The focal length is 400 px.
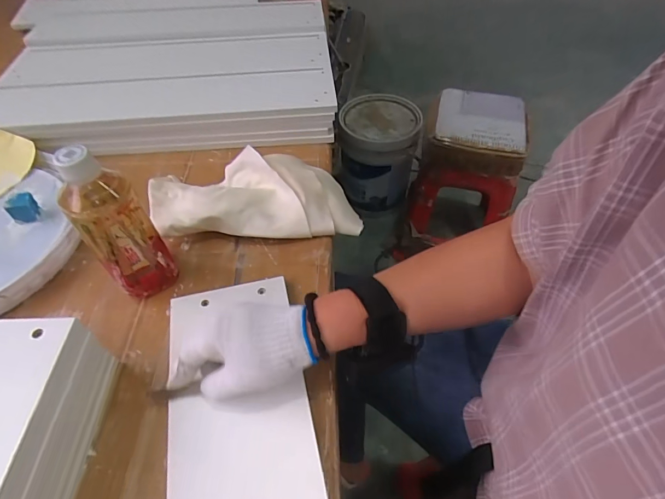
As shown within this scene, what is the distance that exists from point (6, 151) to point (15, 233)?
17.0 cm

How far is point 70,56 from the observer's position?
0.761 metres

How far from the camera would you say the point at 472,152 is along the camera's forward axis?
1.139m

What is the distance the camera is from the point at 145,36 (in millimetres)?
780

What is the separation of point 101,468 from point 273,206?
32.8 cm

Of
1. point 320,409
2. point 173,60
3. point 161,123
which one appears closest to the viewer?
point 320,409

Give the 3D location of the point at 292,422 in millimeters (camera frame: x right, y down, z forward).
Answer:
(-37, 159, 370)

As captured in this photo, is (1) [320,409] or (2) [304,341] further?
(1) [320,409]

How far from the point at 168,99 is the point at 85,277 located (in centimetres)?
40.1

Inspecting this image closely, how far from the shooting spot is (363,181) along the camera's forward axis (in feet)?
5.212

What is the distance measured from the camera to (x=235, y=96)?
756mm

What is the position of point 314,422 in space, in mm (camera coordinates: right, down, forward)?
(-17, 163, 381)

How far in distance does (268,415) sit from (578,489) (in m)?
0.246

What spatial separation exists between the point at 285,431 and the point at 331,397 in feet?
0.184

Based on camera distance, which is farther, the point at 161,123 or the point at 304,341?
the point at 161,123

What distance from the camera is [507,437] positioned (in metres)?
0.315

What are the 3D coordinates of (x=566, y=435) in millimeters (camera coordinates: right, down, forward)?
(135, 107, 231)

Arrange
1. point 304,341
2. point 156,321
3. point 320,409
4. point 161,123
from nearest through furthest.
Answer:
1. point 304,341
2. point 320,409
3. point 156,321
4. point 161,123

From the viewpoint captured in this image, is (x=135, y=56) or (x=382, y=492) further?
(x=382, y=492)

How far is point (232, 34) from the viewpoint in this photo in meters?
0.776

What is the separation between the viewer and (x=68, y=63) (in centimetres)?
76.5

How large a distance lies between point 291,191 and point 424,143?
0.765 metres

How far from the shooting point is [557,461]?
244 mm
